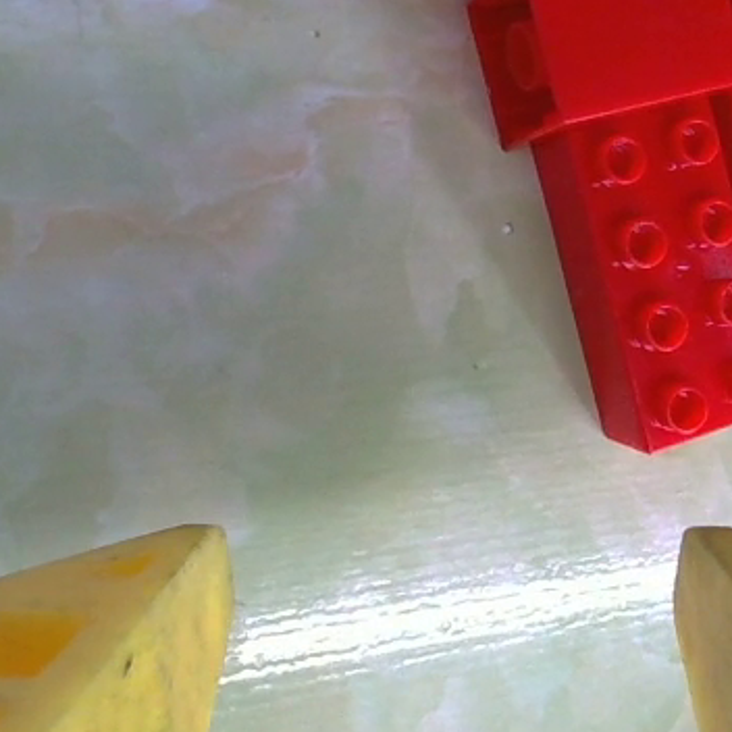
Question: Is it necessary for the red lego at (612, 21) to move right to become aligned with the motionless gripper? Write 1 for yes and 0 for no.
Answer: 0

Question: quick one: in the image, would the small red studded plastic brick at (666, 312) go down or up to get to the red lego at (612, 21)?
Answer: up

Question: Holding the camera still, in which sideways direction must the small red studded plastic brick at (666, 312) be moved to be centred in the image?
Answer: left

